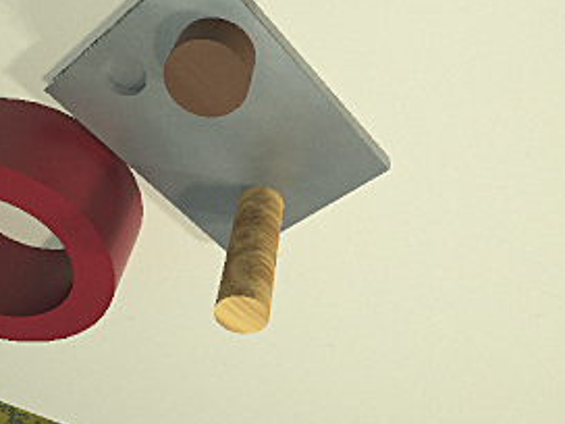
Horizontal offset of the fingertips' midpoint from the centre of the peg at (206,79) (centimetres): 4
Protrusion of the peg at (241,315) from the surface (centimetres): 7
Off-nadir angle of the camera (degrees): 40
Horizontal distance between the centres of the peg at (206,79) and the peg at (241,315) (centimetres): 8
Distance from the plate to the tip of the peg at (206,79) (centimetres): 2
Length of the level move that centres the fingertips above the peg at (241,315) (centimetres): 8
